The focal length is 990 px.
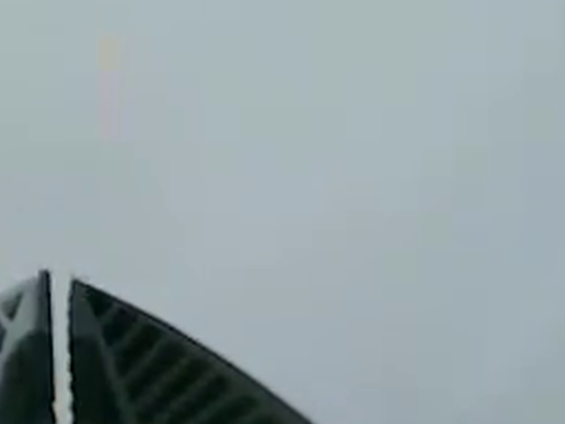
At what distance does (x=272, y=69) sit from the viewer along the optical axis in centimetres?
44.0

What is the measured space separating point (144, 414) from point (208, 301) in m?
0.420

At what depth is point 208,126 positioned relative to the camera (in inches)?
17.39

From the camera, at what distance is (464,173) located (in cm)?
56.2

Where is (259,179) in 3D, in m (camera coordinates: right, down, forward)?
(-0.011, -0.015, 0.482)

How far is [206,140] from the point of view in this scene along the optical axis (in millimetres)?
446

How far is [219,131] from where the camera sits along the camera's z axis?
44.6 centimetres

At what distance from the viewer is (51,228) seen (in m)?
0.431

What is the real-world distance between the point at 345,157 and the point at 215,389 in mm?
401

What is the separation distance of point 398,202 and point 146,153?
16.8 cm

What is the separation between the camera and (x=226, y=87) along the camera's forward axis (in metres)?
0.432

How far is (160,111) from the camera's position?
0.420m

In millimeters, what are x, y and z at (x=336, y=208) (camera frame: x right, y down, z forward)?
(27, -2, 526)

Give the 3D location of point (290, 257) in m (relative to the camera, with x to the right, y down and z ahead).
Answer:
(0.004, 0.024, 0.533)

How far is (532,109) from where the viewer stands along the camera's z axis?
55.5 centimetres

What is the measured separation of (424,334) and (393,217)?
4.90 inches

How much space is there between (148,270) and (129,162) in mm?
73
